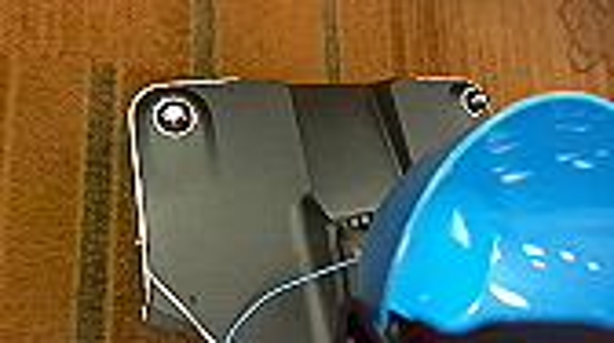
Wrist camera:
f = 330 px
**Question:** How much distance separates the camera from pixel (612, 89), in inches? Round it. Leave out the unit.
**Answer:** 55

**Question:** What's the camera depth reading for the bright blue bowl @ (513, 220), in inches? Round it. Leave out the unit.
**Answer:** 7

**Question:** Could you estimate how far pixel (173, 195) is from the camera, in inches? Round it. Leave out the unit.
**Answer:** 17

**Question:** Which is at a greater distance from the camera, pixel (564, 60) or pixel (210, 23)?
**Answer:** pixel (564, 60)

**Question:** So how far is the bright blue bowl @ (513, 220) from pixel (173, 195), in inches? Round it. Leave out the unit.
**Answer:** 15

